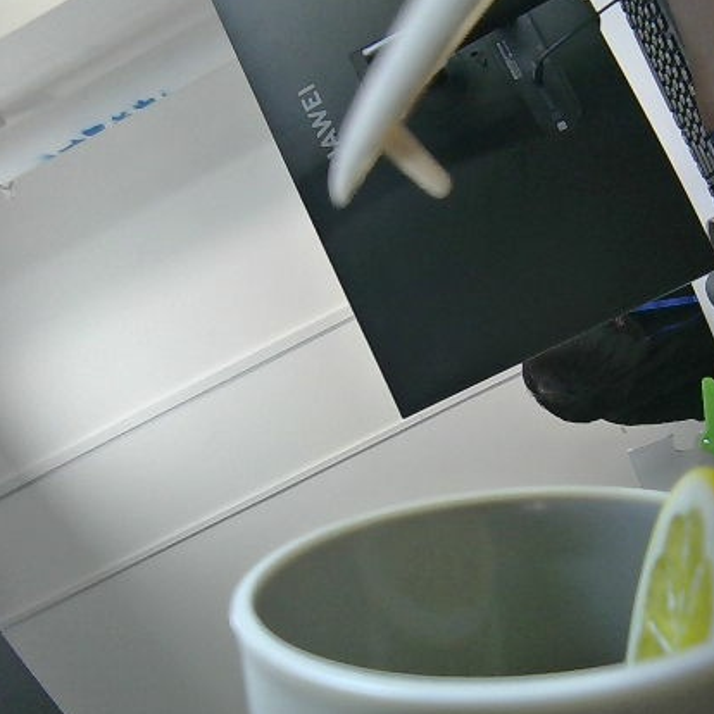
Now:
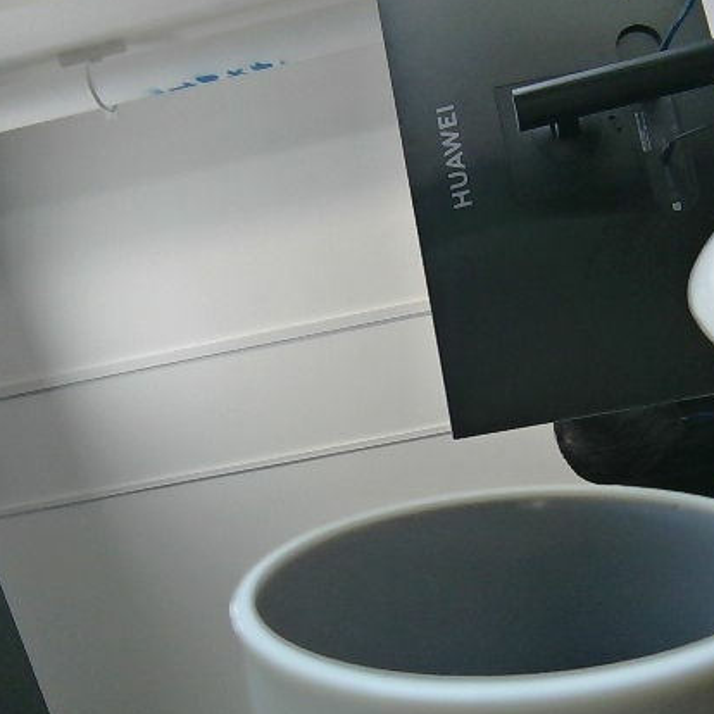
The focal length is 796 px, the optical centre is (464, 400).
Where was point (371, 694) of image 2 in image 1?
on the gripper
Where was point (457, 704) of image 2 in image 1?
on the gripper
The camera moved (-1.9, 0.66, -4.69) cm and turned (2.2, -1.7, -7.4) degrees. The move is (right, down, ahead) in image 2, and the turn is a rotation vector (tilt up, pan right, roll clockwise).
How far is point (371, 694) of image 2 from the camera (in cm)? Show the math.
Match in image 1: it moves with the camera, so can't triangulate
Depth by eye ≈ 9.4 cm
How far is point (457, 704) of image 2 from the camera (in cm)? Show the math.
Match in image 1: it moves with the camera, so can't triangulate
Depth by eye ≈ 8.5 cm
